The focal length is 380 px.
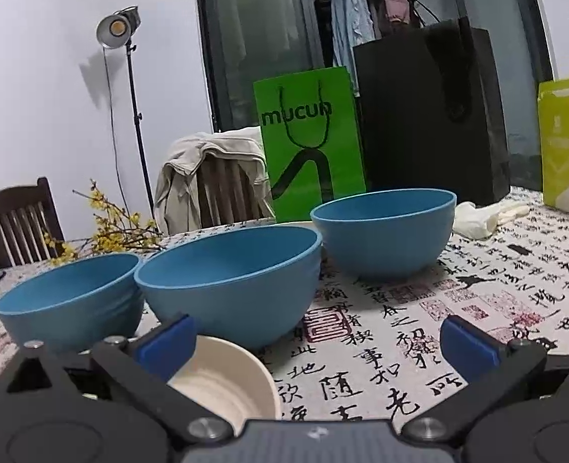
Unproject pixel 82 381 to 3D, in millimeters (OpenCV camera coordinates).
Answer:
(-53, 38, 81)

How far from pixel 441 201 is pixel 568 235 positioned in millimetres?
183

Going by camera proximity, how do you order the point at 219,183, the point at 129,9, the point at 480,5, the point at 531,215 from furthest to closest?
1. the point at 480,5
2. the point at 129,9
3. the point at 219,183
4. the point at 531,215

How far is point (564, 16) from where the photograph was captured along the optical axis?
1.86m

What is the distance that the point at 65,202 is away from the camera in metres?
1.43

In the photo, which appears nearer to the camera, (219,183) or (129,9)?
(219,183)

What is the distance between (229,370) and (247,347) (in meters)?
0.06

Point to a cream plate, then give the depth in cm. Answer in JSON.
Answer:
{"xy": [233, 385], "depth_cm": 19.6}

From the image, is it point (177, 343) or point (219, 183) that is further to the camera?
point (219, 183)

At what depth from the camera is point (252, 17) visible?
6.729ft

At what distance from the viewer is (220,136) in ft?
4.59

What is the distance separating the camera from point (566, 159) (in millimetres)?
431

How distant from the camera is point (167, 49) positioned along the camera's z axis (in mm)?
1879

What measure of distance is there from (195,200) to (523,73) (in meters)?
2.44

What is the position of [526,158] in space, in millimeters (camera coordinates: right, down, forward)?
(1832, -564, 2396)

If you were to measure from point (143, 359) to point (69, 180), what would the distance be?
1696 mm

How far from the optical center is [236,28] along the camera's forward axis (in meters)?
2.06

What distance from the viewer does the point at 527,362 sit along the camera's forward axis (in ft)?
0.23
